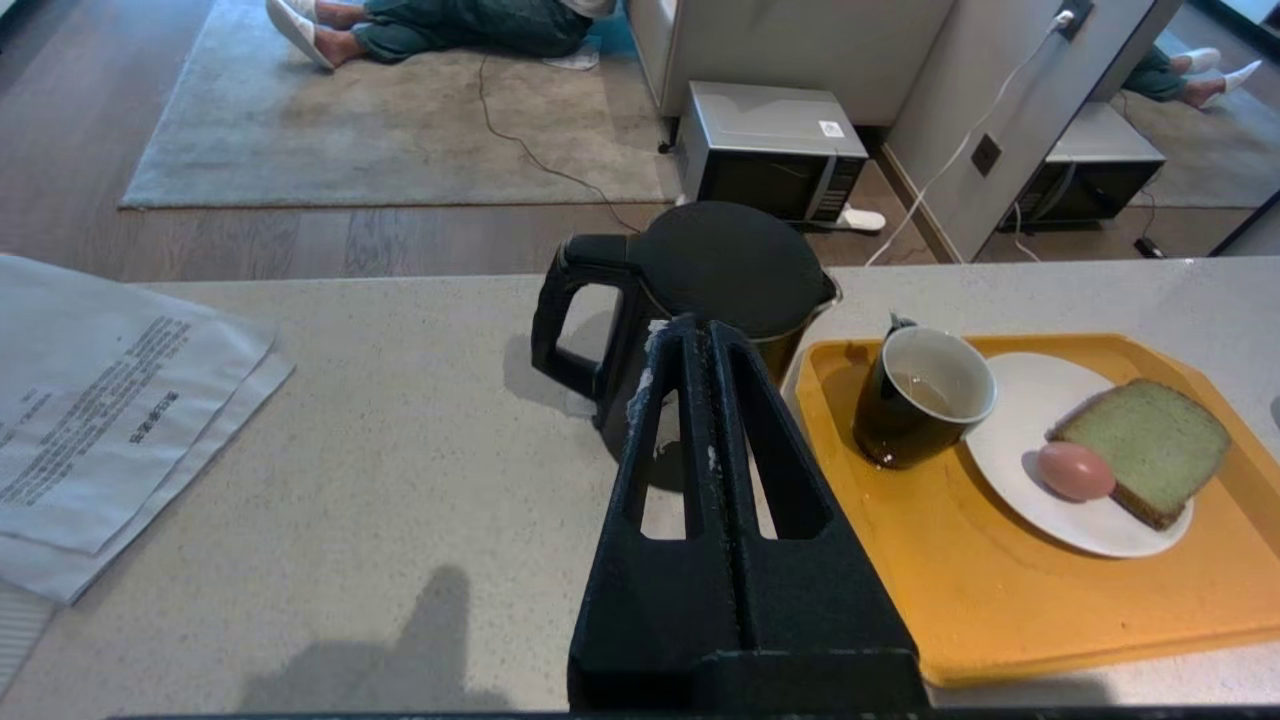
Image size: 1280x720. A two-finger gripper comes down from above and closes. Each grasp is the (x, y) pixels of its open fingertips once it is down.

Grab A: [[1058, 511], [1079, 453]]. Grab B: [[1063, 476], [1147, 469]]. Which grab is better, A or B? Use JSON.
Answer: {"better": "A", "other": "finger_hits_object"}

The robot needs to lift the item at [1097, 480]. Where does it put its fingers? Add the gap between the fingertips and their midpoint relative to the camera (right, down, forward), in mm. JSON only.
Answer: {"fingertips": [[1017, 463], [1113, 499]], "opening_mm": 81, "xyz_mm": [352, 97, 541]}

